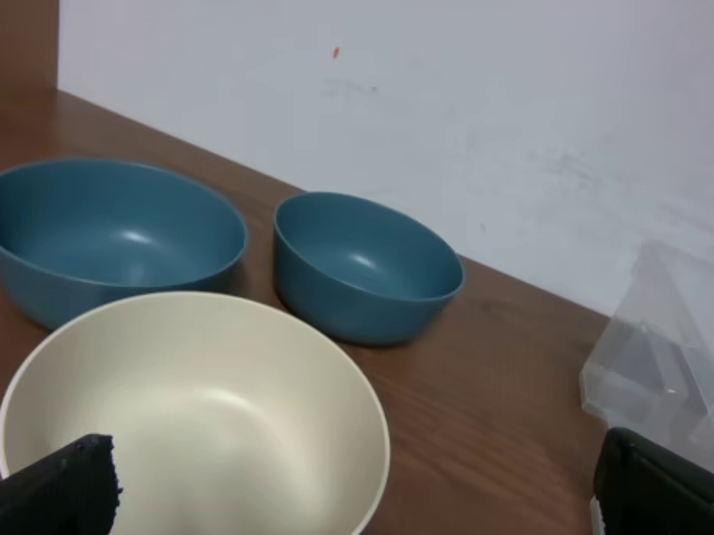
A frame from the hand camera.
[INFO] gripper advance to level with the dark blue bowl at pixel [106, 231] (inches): 12.1
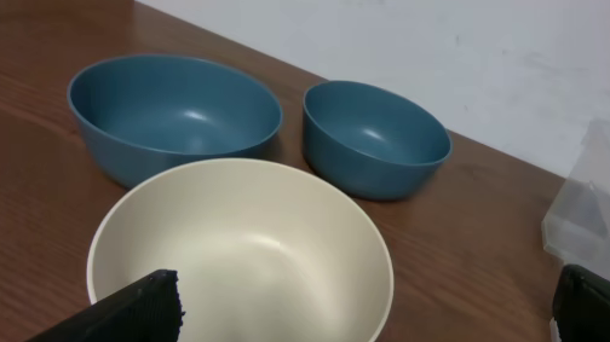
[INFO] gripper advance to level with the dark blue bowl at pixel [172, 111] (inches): 12.1
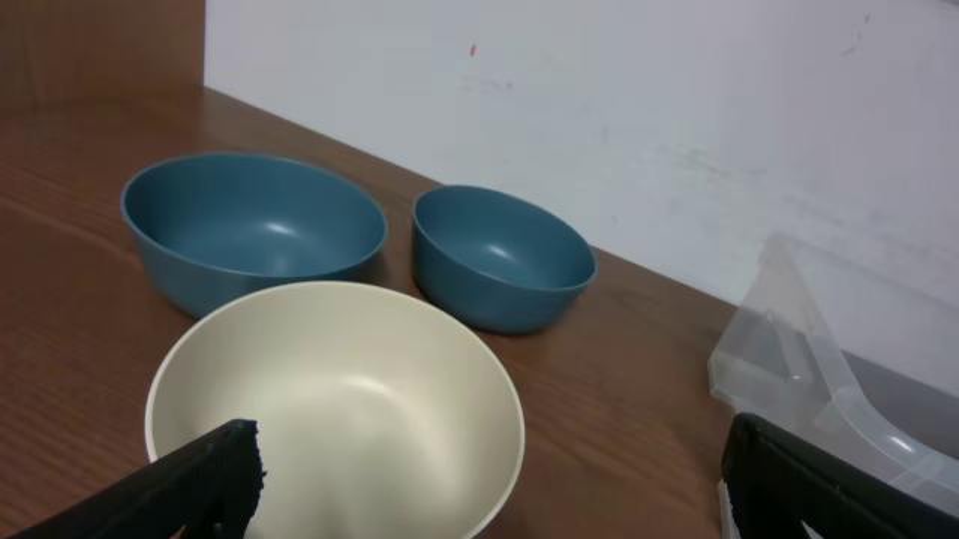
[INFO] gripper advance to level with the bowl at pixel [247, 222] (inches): 12.1
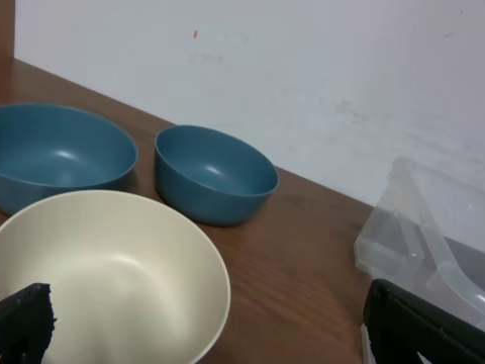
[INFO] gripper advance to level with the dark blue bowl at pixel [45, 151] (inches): 12.1
